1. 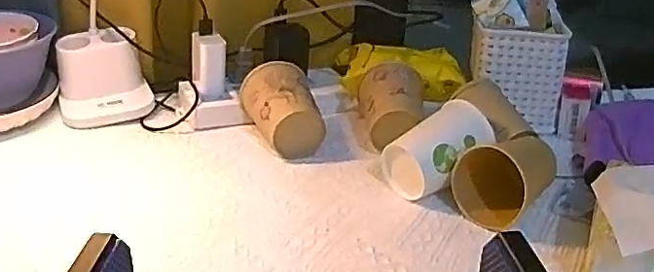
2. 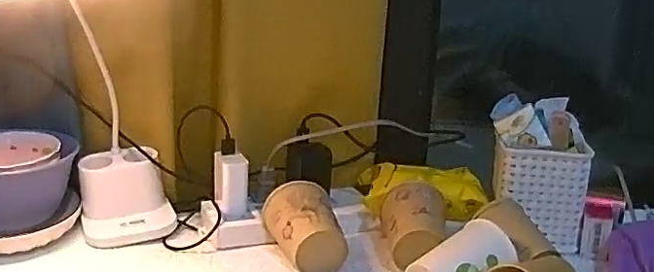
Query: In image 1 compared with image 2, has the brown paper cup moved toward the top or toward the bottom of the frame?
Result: Toward the top
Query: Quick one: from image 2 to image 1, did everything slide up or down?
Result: Up
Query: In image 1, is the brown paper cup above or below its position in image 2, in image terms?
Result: Above
